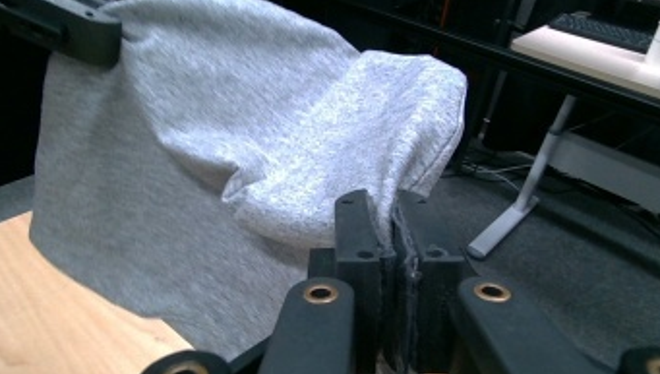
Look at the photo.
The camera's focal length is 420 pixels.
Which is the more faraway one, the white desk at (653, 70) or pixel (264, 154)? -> The farther one is the white desk at (653, 70).
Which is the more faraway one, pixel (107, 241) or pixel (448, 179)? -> The farther one is pixel (448, 179).
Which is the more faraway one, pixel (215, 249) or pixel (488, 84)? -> The farther one is pixel (488, 84).
